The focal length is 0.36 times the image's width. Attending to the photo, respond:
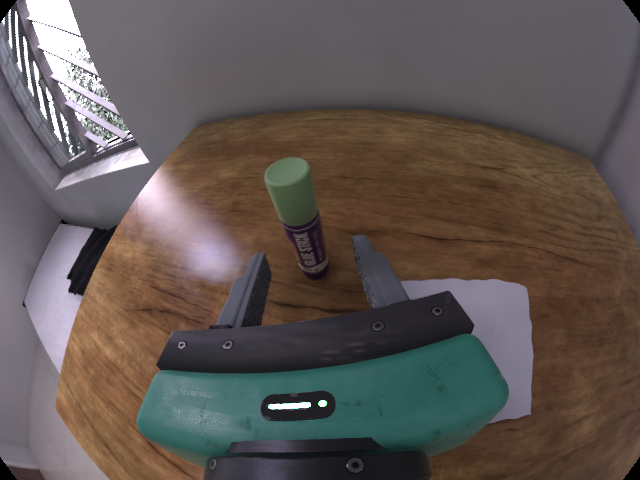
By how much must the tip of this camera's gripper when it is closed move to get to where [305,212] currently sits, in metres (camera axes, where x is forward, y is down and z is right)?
(-0.043, -0.026, -0.001)

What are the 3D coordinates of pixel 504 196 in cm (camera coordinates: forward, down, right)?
(21.2, -5.1, 21.8)

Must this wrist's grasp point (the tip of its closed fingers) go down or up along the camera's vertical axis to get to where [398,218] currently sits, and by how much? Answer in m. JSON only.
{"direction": "up", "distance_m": 0.032}

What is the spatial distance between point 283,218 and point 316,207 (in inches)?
0.75

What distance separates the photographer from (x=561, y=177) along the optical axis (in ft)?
0.718

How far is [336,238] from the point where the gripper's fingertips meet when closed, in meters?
0.052

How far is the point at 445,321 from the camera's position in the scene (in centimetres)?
6.3

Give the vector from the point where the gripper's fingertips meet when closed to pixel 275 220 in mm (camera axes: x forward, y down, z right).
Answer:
(67, -31, -38)

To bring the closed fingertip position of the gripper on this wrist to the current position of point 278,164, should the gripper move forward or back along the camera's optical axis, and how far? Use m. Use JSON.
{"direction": "back", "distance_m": 0.050}

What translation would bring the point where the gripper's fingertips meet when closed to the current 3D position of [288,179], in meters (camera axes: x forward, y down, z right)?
(-0.058, -0.040, -0.008)

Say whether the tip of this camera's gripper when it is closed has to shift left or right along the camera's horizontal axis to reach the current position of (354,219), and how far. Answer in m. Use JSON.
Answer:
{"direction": "right", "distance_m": 0.040}

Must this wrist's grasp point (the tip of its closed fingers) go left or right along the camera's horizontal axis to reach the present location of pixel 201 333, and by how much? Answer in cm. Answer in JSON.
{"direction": "left", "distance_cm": 3.8}

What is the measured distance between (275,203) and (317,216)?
0.027 m

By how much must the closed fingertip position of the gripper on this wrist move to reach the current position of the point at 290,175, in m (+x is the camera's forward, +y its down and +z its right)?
(-0.057, -0.042, -0.007)

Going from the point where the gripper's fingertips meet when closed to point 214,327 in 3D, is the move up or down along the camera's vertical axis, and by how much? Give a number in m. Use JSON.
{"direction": "down", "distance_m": 0.027}

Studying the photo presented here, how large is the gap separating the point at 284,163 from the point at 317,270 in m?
0.088

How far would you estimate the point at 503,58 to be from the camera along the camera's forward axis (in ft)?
0.653

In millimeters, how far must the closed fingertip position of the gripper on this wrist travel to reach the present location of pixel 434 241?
115

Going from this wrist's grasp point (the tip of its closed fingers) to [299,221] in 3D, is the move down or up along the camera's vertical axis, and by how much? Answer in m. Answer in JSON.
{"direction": "up", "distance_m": 0.022}

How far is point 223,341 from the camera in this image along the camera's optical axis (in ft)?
0.235
